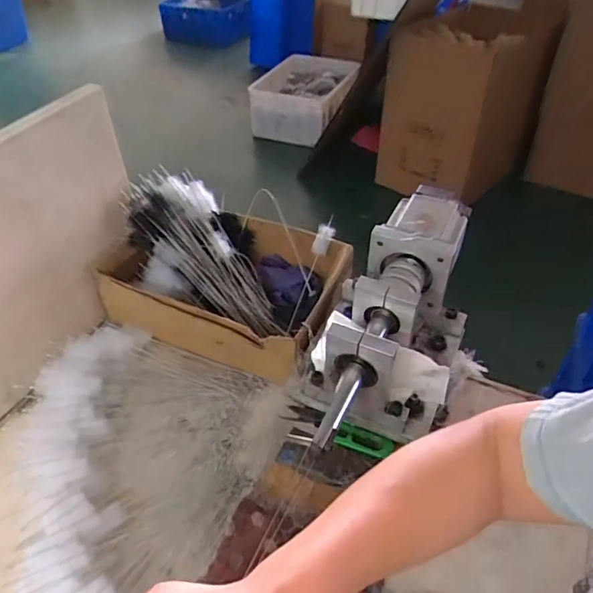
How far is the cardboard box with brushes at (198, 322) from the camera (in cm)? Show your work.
Edge pixels: (114, 255), (321, 327)
Real span ≈ 27.7 cm
Apparent span = √((321 − 114)² + (327 − 255)²) = 219 px
Focal length ≈ 520 px
Distance from the camera = focal length × real span ÷ apparent span = 520 × 27.7 ÷ 219 = 65.8 cm
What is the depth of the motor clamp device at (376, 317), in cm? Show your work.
Edge pixels: (425, 185), (366, 428)
Real span ≈ 25.2 cm
Apparent span = √((425 − 366)² + (428 − 185)²) = 250 px
Distance from the camera = focal length × real span ÷ apparent span = 520 × 25.2 ÷ 250 = 52.4 cm
